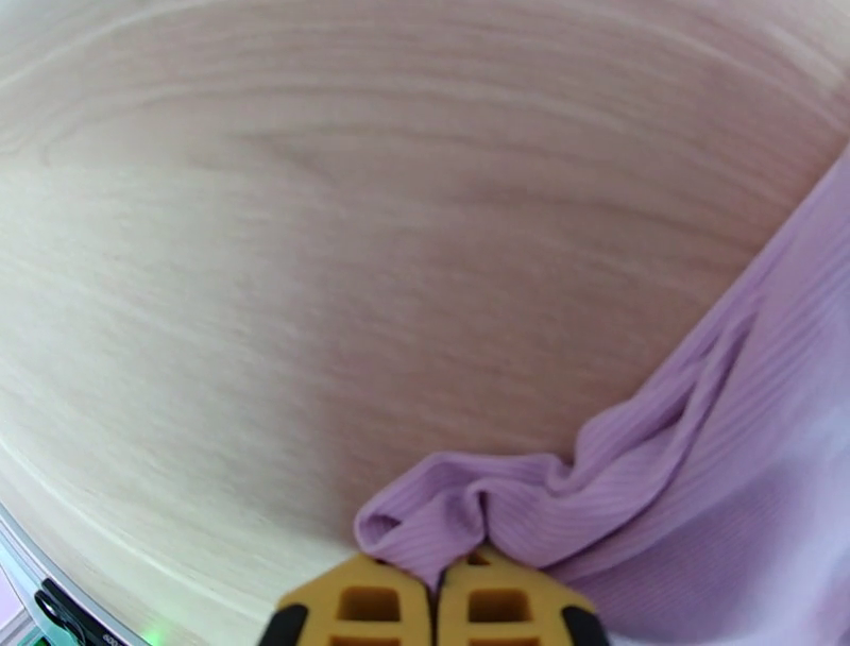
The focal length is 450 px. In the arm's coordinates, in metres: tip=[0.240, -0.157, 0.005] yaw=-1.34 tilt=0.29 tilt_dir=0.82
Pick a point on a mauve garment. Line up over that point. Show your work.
Mauve garment: pixel (697, 516)
Spot straight below the gripper: (442, 544)
Gap right in the image: about 0.055 m
Gap up in the image: about 0.013 m
Image right, in the arm's axes = (cos(yaw), sin(yaw)) = (cos(-1.34), sin(-1.34)) = (0.229, -0.973)
Image up, in the arm's axes = (-sin(yaw), cos(yaw)) = (0.973, 0.229)
Move = gap right * image right + gap up * image up = 0.055 * (0.229, -0.973) + 0.013 * (0.973, 0.229) = (0.025, -0.051) m
New position = tip + move = (0.240, -0.157) + (0.025, -0.051) = (0.265, -0.208) m
Length of the move = sqrt(0.025^2 + (-0.051)^2) = 0.057 m
Lined up before the move (within 0.02 m)? 0.057 >= 0.02, so no
